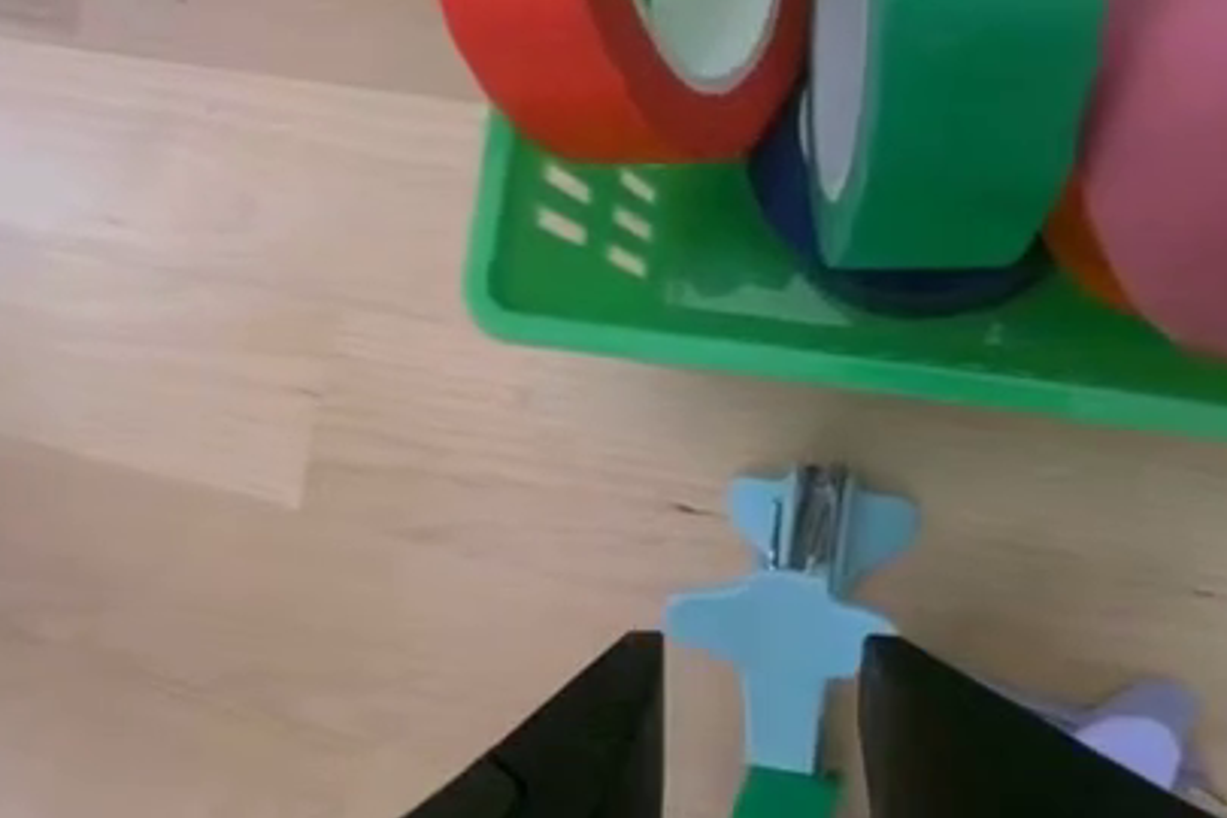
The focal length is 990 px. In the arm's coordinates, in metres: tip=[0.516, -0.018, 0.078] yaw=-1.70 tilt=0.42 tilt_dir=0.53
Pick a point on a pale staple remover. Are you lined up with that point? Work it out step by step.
Pale staple remover: pixel (795, 601)
Where the gripper would land: (825, 629)
Offset right in the picture ≈ -0.005 m
Offset up in the picture ≈ 0.004 m
Picture right, in the arm's axes = (cos(yaw), sin(yaw)) = (cos(-1.70), sin(-1.70)) = (-0.129, -0.992)
Picture up, in the arm's axes = (-sin(yaw), cos(yaw)) = (0.992, -0.129)
Move = offset right × picture right + offset up × picture up = -0.005 × (-0.129, -0.992) + 0.004 × (0.992, -0.129) = (0.005, 0.004) m
Goal = tip + move = (0.516, -0.018) + (0.005, 0.004) = (0.521, -0.014) m
Length of the move = √(0.005² + 0.004²) = 0.006 m
Lined up (within 0.02 m)? 0.006 < 0.02, so yes
